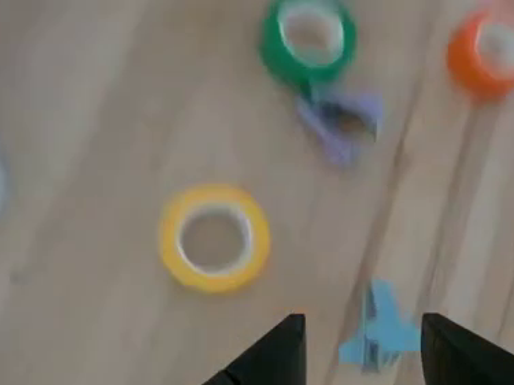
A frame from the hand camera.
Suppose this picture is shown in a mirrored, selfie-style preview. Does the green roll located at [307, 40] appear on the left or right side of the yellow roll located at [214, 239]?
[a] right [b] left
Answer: b
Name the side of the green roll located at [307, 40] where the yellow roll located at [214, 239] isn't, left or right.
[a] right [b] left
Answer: a
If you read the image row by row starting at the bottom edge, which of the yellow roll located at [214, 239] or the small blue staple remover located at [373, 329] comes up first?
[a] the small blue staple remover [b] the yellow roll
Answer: a
